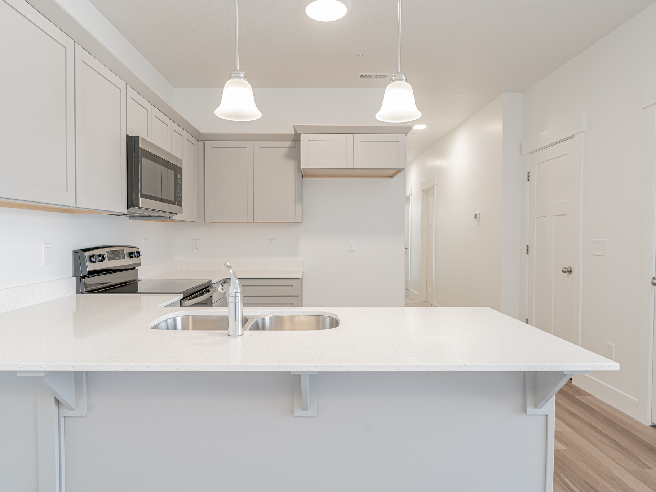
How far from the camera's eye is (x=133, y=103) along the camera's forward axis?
7.50 ft

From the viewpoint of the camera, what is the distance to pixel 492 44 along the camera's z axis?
2.92 meters

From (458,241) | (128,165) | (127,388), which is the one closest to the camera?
(127,388)

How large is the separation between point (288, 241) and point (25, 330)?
2.56m

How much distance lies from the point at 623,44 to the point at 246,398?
3437 mm

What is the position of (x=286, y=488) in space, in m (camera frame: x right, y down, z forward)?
(-0.15, 0.85, 1.29)

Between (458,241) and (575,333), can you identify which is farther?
(458,241)

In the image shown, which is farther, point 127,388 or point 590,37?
point 590,37

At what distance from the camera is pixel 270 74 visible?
3416 millimetres

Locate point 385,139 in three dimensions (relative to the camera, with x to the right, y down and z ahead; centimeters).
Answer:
(51, -96, 332)

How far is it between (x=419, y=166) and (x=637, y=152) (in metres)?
4.78

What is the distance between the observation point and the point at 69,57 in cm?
168

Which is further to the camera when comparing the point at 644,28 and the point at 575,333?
the point at 575,333

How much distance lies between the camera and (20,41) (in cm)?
140

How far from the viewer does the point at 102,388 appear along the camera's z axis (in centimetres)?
127

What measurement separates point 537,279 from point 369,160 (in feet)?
6.74

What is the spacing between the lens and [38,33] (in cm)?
150

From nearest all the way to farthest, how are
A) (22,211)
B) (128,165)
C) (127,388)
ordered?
(127,388) → (22,211) → (128,165)

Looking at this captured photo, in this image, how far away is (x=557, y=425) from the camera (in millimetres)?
2454

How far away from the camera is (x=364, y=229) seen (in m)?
3.78

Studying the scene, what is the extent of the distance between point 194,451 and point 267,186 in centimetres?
256

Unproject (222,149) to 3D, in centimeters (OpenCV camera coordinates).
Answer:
(-100, -92, 346)

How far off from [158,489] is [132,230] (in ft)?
7.13
